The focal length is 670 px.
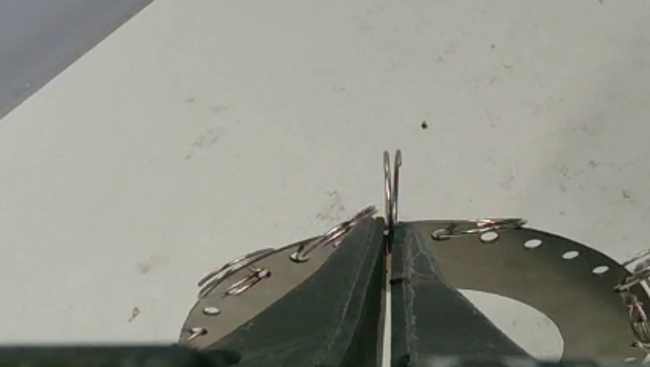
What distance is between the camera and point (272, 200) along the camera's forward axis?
0.51 metres

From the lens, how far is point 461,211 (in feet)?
1.52

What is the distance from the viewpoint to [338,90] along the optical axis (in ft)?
1.87

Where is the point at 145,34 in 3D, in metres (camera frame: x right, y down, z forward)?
(-0.177, -0.149, 0.694)

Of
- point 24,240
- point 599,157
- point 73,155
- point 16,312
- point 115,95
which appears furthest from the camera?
point 115,95

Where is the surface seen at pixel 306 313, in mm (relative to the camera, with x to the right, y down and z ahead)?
(-2, 17, 92)

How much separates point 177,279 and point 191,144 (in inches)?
5.15

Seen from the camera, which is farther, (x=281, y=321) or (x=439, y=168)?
(x=439, y=168)

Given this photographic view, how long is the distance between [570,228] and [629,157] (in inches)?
2.95

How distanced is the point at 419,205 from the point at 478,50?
166mm

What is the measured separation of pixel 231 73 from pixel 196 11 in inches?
4.64

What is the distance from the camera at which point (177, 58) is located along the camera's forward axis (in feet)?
2.15

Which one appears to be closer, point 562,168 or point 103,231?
point 562,168

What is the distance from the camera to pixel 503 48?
1.813 ft

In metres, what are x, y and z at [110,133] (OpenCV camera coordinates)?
(-0.183, -0.044, 0.609)

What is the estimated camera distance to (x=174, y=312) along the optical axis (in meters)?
0.47

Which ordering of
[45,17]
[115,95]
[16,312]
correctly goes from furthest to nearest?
[45,17] > [115,95] > [16,312]

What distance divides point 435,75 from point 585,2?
0.506 ft

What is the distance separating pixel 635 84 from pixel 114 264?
16.35 inches

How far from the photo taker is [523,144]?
0.48 metres

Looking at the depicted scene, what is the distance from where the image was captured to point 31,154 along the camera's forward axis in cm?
62.0

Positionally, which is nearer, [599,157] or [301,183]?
[599,157]

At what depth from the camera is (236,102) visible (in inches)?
23.37
